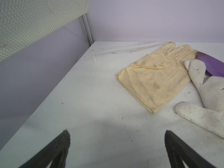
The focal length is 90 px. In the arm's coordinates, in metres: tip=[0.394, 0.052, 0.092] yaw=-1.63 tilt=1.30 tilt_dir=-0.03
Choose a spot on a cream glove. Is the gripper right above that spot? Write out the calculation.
Cream glove: pixel (153, 78)
Going straight down, the gripper lands at: (123, 156)
Offset right in the picture ~ 0.086 m
Offset up in the picture ~ 0.145 m
Picture right, in the arm's axes = (cos(yaw), sin(yaw)) = (cos(-1.63), sin(-1.63)) = (-0.059, -0.998)
Picture up, in the arm's axes = (-sin(yaw), cos(yaw)) = (0.998, -0.059)
Move = offset right * picture right + offset up * picture up = 0.086 * (-0.059, -0.998) + 0.145 * (0.998, -0.059) = (0.140, -0.094) m
Goal = tip + move = (0.394, 0.052) + (0.140, -0.094) = (0.534, -0.042) m
Length of the move = sqrt(0.140**2 + (-0.094)**2) = 0.169 m
Lined up (within 0.02 m)? 0.169 >= 0.02, so no
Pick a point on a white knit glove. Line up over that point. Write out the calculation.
White knit glove: pixel (213, 104)
Going straight down, the gripper lands at: (123, 156)
Offset right in the picture ~ 0.162 m
Offset up in the picture ~ 0.060 m
Picture right, in the arm's axes = (cos(yaw), sin(yaw)) = (cos(-1.63), sin(-1.63)) = (-0.059, -0.998)
Picture up, in the arm's axes = (-sin(yaw), cos(yaw)) = (0.998, -0.059)
Move = offset right * picture right + offset up * picture up = 0.162 * (-0.059, -0.998) + 0.060 * (0.998, -0.059) = (0.050, -0.165) m
Goal = tip + move = (0.394, 0.052) + (0.050, -0.165) = (0.444, -0.113) m
Length of the move = sqrt(0.050**2 + (-0.165)**2) = 0.172 m
Lined up before moving (within 0.02 m)? 0.172 >= 0.02, so no
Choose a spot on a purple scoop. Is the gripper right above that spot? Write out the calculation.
Purple scoop: pixel (219, 68)
Going straight down, the gripper lands at: (123, 156)
Offset right in the picture ~ 0.242 m
Offset up in the picture ~ 0.153 m
Picture right, in the arm's axes = (cos(yaw), sin(yaw)) = (cos(-1.63), sin(-1.63)) = (-0.059, -0.998)
Picture up, in the arm's axes = (-sin(yaw), cos(yaw)) = (0.998, -0.059)
Move = offset right * picture right + offset up * picture up = 0.242 * (-0.059, -0.998) + 0.153 * (0.998, -0.059) = (0.138, -0.251) m
Goal = tip + move = (0.394, 0.052) + (0.138, -0.251) = (0.532, -0.199) m
Length of the move = sqrt(0.138**2 + (-0.251)**2) = 0.286 m
Lined up (within 0.02 m)? 0.286 >= 0.02, so no
